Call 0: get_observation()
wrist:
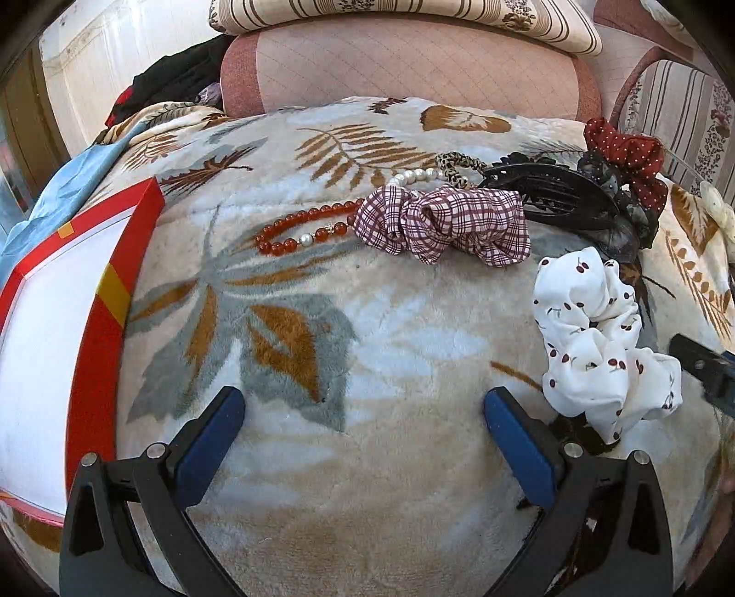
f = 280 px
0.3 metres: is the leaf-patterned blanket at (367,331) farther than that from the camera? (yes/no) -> no
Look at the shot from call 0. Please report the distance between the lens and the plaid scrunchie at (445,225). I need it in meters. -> approx. 0.114 metres
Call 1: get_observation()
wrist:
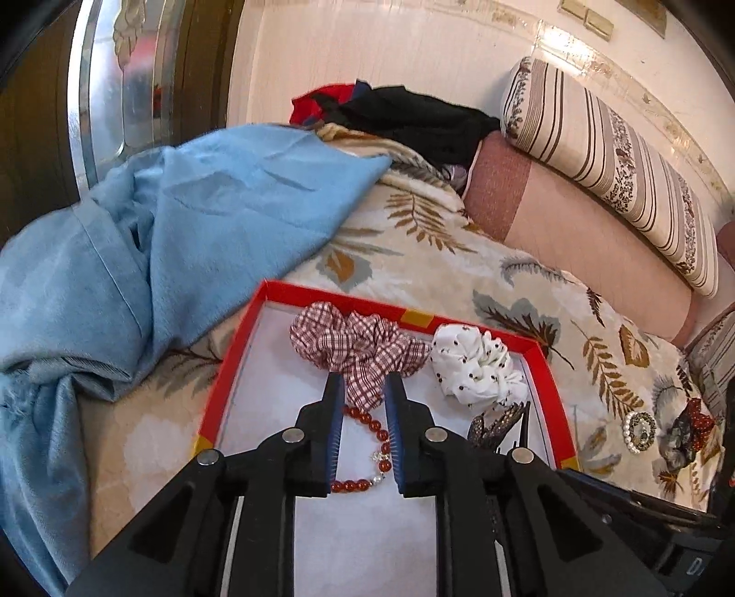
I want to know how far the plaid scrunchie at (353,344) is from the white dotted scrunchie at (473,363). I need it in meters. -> approx. 0.091 metres
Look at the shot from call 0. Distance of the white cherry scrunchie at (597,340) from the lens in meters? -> approx. 0.080 metres
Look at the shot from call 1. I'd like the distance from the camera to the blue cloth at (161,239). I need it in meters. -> approx. 0.194 metres
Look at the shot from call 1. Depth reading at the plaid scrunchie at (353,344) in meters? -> approx. 0.173 metres
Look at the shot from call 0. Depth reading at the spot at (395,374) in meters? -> approx. 0.111 metres
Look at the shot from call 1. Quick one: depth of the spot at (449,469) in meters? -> approx. 0.062 metres
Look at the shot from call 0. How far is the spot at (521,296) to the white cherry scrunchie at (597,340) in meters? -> approx. 0.056 metres
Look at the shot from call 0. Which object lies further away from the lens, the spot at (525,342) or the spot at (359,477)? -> the spot at (525,342)
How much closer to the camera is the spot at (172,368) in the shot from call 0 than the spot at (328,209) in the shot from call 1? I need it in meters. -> 0.230 metres
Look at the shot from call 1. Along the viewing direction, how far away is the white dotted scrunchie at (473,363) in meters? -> approx. 0.195 metres
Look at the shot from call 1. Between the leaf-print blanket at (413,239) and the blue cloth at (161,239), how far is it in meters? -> approx. 0.301 metres
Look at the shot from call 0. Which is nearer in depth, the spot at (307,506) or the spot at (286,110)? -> the spot at (307,506)
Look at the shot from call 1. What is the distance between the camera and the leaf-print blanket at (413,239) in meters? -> approx. 0.369 metres
